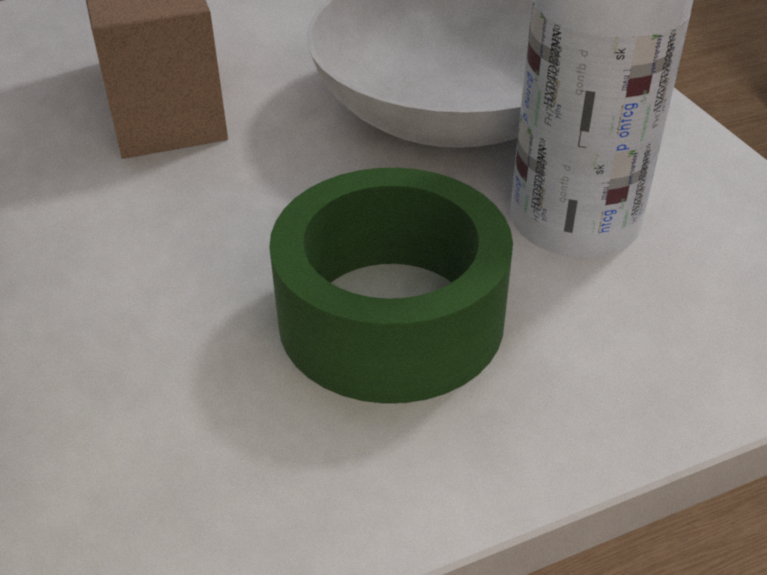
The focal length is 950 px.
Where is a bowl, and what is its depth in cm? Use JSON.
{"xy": [426, 66], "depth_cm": 60.5}
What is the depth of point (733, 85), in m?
2.14
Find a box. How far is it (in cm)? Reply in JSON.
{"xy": [159, 73], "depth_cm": 51.2}
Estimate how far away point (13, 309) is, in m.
0.45
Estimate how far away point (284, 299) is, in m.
0.40
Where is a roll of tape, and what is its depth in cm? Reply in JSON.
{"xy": [391, 330], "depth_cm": 37.6}
